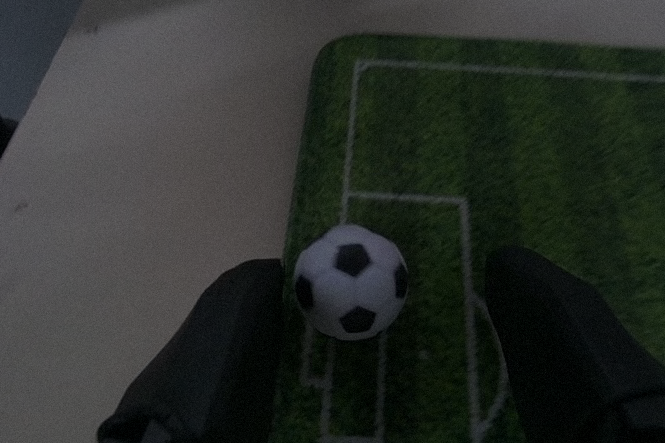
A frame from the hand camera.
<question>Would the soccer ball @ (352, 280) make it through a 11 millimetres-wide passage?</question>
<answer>no</answer>
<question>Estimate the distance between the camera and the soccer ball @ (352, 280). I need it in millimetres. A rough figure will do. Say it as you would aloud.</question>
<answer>ninety-four millimetres</answer>
